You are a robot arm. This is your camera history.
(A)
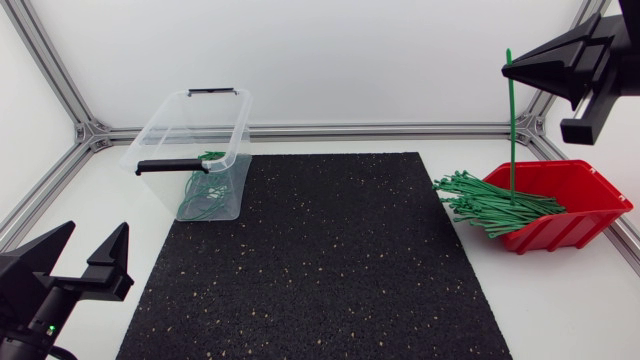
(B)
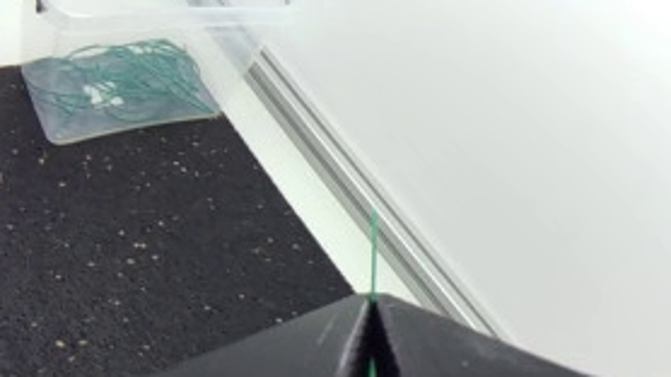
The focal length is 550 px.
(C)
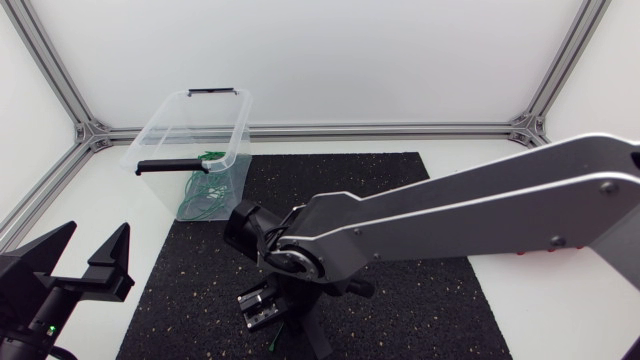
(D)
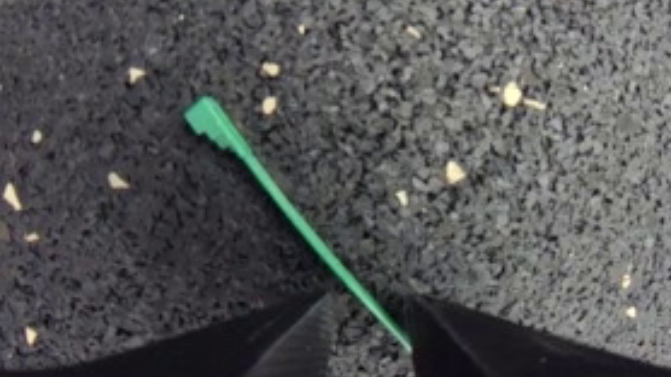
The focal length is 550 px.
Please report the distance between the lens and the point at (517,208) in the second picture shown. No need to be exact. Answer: 57 cm
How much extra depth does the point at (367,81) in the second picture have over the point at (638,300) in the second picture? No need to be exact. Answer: 19 cm
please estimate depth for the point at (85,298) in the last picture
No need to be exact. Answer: 11 cm
